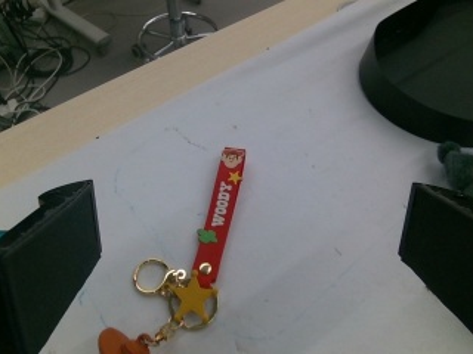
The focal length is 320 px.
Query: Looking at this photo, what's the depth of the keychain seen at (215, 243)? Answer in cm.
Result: 21.4 cm
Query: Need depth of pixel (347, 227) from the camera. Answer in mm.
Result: 230 mm
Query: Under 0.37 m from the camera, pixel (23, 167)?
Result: yes
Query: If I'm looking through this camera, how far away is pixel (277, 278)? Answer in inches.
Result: 8.2 in
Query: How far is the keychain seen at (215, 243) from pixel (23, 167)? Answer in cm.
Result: 17.9 cm
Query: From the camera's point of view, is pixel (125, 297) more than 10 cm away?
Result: yes
